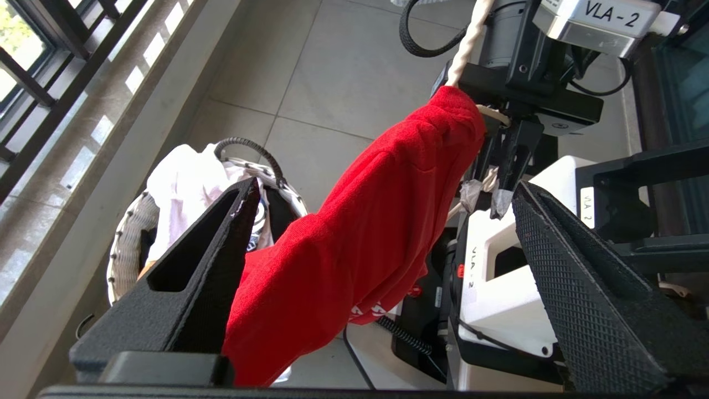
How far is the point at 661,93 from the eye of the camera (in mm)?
1282

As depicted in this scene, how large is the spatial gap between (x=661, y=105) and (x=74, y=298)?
185.6 cm

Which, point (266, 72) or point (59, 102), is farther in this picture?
point (266, 72)

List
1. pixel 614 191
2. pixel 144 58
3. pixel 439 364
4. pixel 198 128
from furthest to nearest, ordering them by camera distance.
pixel 198 128 → pixel 144 58 → pixel 439 364 → pixel 614 191

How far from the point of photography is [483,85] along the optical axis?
24.1 centimetres

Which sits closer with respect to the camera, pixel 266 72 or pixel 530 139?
pixel 530 139

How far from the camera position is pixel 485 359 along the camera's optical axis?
0.481 metres

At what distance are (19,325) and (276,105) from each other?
828mm

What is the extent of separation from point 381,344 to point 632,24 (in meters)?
0.624

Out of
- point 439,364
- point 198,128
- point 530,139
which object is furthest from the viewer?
point 198,128

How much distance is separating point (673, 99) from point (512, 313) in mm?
1410

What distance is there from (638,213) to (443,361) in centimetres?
47.5

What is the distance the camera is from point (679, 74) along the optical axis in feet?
4.360

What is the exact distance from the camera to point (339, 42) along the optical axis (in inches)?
51.52

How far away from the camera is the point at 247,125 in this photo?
1.122 metres

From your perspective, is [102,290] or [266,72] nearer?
[102,290]

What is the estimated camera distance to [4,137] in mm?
671

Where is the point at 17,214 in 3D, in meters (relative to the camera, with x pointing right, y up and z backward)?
(-0.634, -0.015, -0.669)

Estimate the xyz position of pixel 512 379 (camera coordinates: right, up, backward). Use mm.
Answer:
(206, -228, -470)

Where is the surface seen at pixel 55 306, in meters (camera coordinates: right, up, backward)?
(-0.617, -0.206, -0.732)

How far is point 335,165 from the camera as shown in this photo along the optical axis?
1.107 metres

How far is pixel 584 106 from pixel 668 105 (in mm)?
1428

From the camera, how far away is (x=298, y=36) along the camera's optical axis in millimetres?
1292
